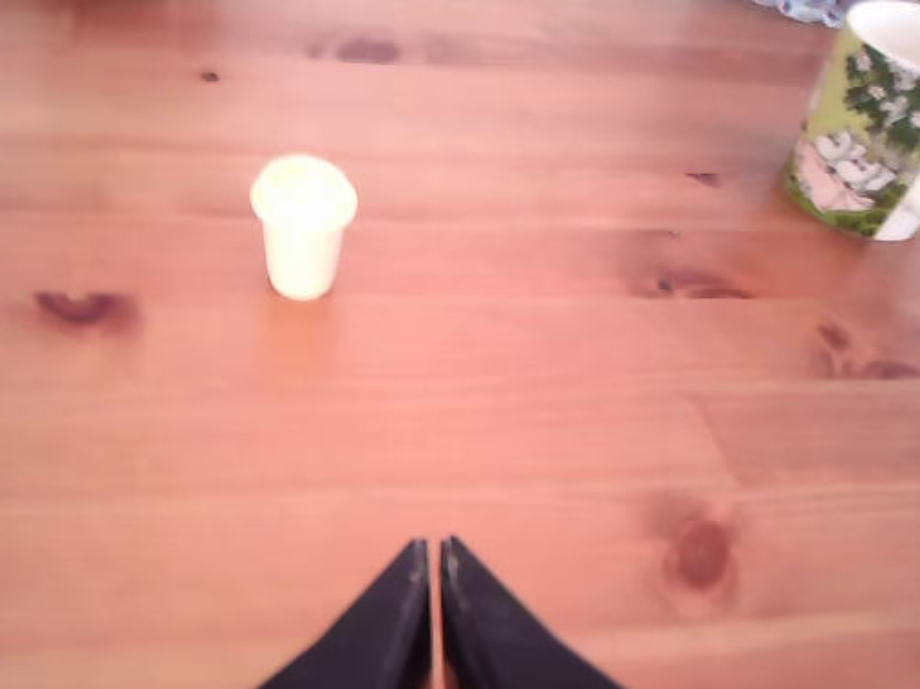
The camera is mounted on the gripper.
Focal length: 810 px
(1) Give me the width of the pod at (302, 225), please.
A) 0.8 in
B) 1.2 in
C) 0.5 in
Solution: B
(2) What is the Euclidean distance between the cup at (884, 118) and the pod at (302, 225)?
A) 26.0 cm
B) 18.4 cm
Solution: A
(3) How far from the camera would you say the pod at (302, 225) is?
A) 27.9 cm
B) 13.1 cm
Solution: A
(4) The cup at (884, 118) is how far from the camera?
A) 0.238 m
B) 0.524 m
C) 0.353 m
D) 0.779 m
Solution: C
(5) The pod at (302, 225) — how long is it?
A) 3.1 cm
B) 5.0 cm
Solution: B
